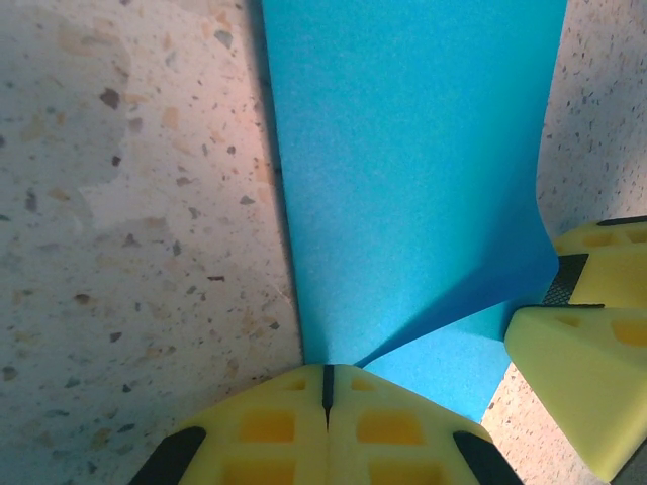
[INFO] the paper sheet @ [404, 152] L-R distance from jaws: 0.7 inches to the right
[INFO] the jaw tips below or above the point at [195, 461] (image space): above
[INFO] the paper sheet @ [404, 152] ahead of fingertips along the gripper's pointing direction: 0.9 inches
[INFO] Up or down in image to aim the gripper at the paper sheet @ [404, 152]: up
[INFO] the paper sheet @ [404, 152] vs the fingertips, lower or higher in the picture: higher
